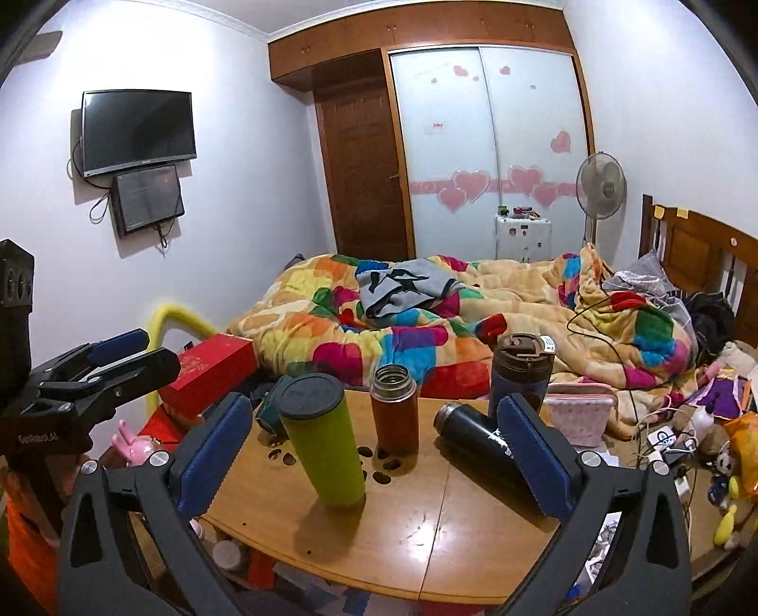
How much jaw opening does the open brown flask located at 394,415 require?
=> Approx. 6 centimetres
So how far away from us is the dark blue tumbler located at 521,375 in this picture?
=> Approx. 31 centimetres
